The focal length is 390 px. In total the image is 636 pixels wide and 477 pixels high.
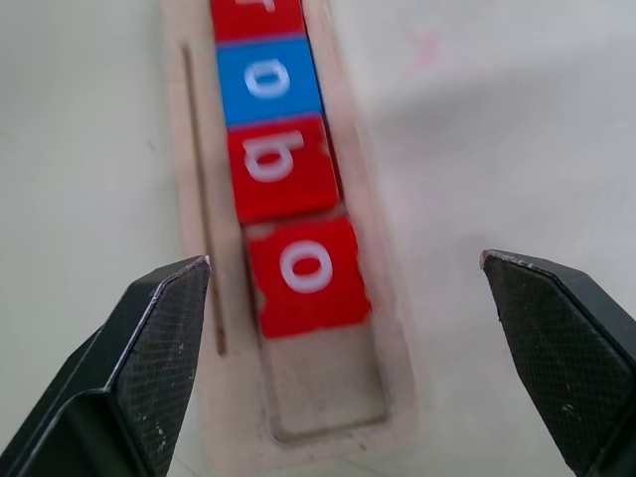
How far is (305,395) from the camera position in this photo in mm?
109

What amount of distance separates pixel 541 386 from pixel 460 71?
0.105 meters

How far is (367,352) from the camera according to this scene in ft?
0.364

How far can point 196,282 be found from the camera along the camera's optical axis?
90mm

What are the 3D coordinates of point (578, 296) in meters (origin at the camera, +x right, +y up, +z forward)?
(0.047, -0.010, 0.068)

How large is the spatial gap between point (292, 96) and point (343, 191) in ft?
0.117

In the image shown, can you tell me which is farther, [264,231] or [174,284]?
[264,231]

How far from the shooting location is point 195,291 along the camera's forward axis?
8.9 cm

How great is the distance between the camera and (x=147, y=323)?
6.5 centimetres

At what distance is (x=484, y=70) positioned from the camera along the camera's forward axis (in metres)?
0.135

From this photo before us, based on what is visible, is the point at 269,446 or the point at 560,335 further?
the point at 269,446

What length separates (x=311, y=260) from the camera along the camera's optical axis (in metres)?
0.112

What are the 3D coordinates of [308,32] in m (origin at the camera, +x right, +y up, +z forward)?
(-0.002, 0.074, 0.140)

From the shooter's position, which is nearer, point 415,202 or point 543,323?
point 543,323

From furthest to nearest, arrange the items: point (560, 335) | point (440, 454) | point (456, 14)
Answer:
point (456, 14) > point (440, 454) > point (560, 335)

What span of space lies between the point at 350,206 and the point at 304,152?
22 millimetres

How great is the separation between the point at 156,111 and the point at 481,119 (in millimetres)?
111

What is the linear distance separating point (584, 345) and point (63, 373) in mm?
83

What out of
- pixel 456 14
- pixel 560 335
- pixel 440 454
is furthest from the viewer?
pixel 456 14

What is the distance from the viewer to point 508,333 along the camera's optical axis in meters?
0.090

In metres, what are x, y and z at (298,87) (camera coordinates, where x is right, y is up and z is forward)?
(-0.005, 0.049, 0.128)

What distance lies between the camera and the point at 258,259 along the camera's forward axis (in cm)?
11.2

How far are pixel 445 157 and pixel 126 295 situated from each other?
0.102 metres
